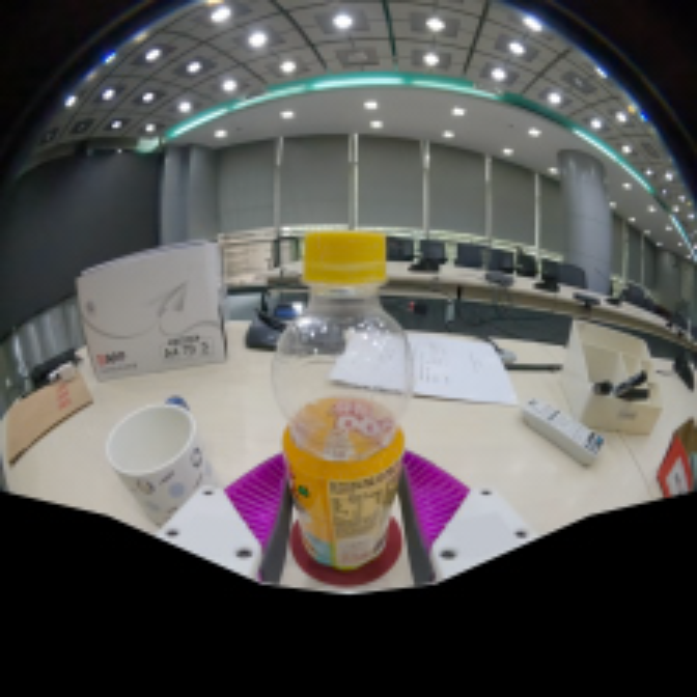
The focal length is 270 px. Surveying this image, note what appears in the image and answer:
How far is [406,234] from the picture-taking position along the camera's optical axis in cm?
472.8

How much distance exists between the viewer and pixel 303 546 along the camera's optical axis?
17.0 cm

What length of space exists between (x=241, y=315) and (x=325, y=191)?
9.276 feet

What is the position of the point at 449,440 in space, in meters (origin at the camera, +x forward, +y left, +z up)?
(0.291, -0.118, -0.109)

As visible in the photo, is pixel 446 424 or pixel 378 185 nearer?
pixel 446 424

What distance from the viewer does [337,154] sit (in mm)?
4127

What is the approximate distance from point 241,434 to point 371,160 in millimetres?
5323

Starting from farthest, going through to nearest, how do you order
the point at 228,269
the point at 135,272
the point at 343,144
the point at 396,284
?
the point at 228,269 → the point at 343,144 → the point at 396,284 → the point at 135,272

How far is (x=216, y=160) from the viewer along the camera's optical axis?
3.918 m

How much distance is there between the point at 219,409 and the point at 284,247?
15.264ft

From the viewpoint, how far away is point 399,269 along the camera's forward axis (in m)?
1.803

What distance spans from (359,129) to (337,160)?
2.532ft

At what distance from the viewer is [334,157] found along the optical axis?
4.153m

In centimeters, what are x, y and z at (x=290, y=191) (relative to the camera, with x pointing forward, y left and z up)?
(441.5, 108.5, 292.8)

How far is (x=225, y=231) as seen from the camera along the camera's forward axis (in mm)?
4669

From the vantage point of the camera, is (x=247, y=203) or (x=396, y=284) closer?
(x=396, y=284)

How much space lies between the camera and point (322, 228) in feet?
15.461

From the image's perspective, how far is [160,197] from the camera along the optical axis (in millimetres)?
3062

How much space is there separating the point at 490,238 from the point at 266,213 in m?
4.434

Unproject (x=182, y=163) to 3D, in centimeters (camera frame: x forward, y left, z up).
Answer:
(319.1, 293.3, 323.9)

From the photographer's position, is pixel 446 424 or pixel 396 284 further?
pixel 396 284

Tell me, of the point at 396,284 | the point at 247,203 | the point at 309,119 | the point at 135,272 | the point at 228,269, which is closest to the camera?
the point at 135,272

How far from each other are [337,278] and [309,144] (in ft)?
18.194
